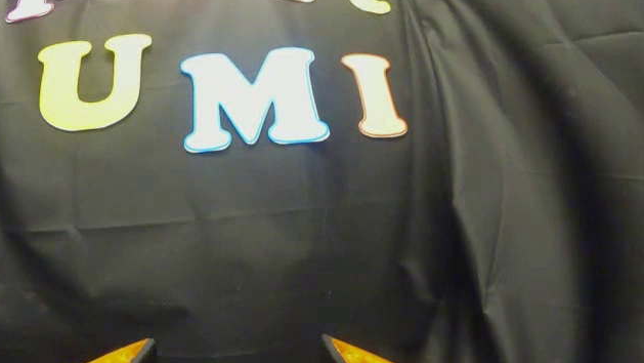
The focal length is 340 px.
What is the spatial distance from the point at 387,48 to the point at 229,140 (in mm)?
633

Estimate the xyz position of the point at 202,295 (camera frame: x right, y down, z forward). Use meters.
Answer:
(-0.267, 0.301, 0.690)

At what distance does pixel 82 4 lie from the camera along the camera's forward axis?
67.5cm

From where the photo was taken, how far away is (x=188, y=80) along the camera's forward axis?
30.15 inches

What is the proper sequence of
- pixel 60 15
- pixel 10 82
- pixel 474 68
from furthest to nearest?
pixel 474 68 → pixel 60 15 → pixel 10 82

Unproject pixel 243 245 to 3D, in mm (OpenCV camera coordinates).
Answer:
(-178, 168, 741)

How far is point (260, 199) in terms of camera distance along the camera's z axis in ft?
2.535

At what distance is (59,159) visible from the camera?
24.52 inches

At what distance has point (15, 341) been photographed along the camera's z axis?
488mm

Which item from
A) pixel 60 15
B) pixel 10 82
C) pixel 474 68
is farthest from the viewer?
pixel 474 68

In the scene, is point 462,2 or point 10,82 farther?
point 462,2

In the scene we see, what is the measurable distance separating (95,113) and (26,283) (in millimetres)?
533

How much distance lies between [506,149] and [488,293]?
1.403 ft

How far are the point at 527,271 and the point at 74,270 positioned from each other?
1.092 meters

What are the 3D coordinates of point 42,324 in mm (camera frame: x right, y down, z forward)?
(-679, 404, 542)

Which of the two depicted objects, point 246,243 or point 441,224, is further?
point 441,224

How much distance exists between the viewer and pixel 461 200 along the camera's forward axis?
0.839m

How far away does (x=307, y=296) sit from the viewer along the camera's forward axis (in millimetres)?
780

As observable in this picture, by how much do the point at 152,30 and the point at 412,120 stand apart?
80.0 centimetres

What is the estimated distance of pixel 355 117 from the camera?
0.898 m

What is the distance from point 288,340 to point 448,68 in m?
1.040

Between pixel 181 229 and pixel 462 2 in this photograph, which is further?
pixel 462 2

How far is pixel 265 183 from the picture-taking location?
0.782 m
